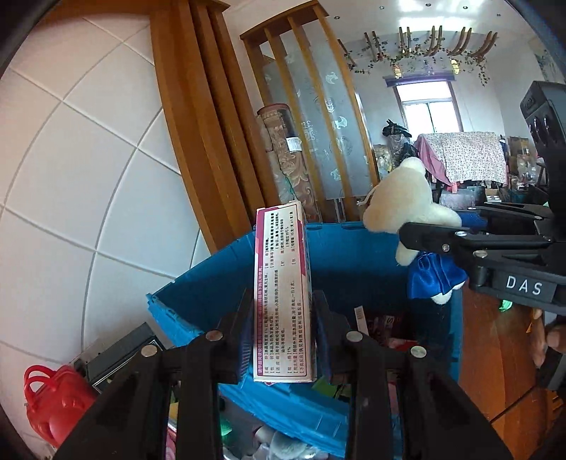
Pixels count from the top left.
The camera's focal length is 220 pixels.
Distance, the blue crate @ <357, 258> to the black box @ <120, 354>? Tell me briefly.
Approximately 0.68 meters.
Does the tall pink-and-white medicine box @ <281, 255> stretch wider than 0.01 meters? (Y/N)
Y
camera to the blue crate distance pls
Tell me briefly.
About 0.50 meters from the camera.
